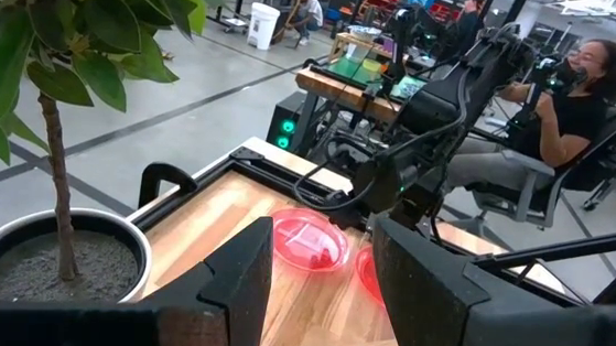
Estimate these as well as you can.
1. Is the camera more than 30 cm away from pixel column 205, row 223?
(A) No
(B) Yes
(B)
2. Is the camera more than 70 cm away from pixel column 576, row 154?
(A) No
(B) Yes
(B)
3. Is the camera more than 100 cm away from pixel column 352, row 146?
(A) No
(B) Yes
(A)
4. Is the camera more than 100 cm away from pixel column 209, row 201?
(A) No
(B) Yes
(A)
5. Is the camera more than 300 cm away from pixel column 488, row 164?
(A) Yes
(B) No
(B)
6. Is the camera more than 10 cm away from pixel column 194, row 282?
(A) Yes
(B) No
(B)
